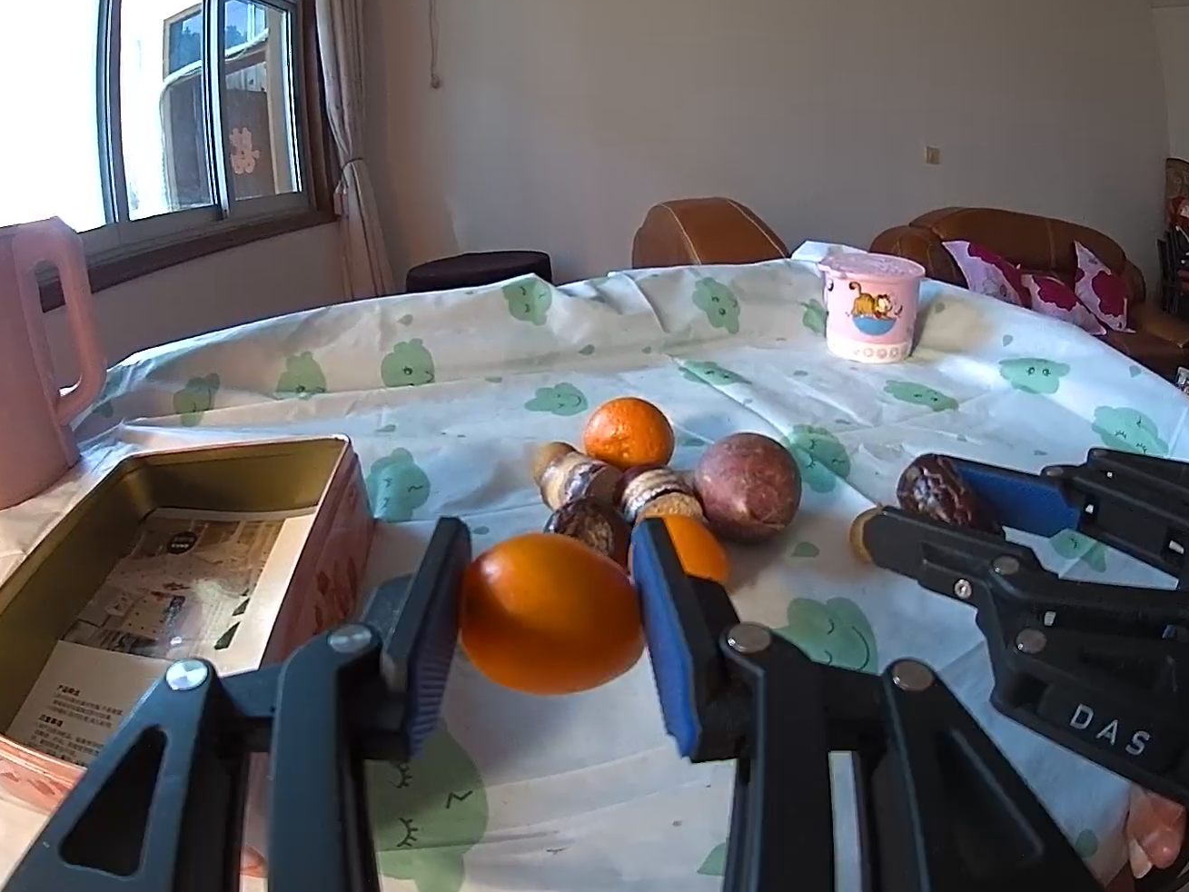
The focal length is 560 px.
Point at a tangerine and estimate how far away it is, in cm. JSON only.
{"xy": [627, 431], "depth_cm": 27.2}
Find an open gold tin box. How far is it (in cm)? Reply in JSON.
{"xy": [140, 571], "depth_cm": 21.8}
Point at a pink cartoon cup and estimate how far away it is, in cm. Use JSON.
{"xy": [870, 308], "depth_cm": 41.2}
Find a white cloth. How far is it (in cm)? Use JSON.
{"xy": [566, 770], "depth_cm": 13.6}
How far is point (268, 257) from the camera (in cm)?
174.7
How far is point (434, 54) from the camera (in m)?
2.226
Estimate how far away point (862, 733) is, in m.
0.060
